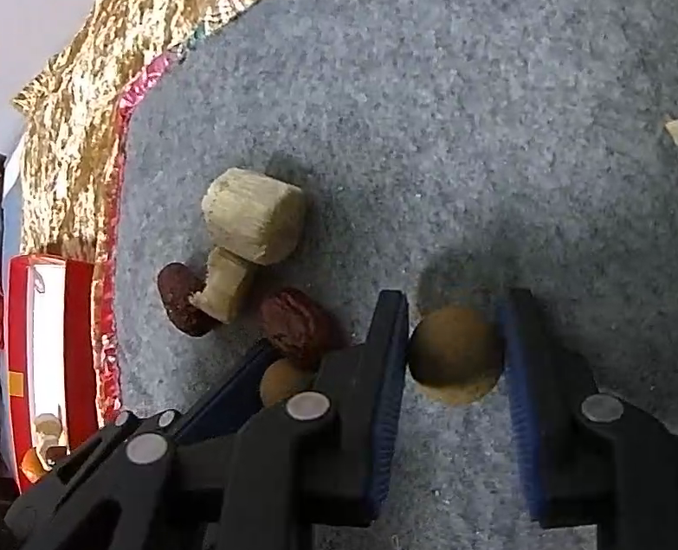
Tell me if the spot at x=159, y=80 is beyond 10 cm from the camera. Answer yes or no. Yes
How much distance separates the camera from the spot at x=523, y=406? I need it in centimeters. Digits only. 8.2
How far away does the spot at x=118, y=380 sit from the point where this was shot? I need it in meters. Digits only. 0.256
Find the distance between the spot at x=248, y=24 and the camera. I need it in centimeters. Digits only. 18.4
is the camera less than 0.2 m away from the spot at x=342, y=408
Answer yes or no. Yes
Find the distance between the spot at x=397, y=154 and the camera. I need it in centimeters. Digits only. 13.5
